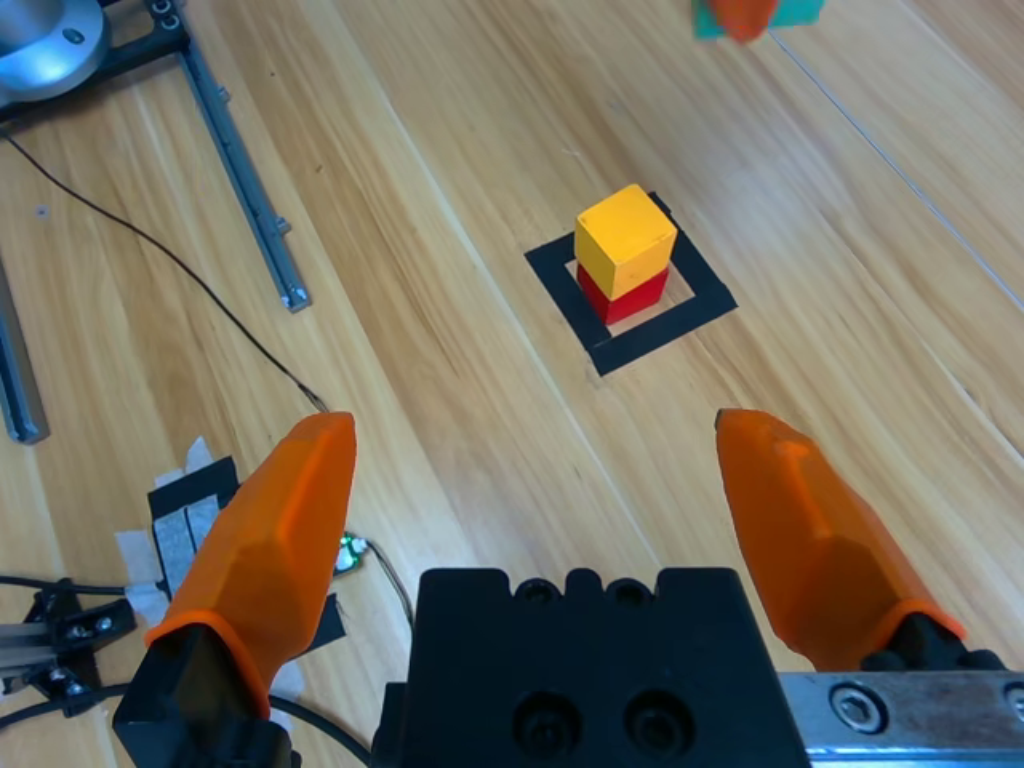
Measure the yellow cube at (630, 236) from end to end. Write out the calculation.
Physical size ≈ 5.3 cm
Endpoints: (584, 267), (664, 214)
Apparent size = sqrt((664 - 584)^2 + (267 - 214)^2) = 96 px
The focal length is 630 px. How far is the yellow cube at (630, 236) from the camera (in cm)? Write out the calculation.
Depth = focal length * physical size / apparent size = 630 * 5.3 / 96 = 34.8 cm
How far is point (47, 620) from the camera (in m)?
0.344
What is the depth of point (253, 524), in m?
0.101
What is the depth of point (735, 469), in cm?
13.3
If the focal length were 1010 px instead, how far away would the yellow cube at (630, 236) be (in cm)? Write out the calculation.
Depth = focal length * physical size / apparent size = 1010 * 5.3 / 96 = 55.8 cm
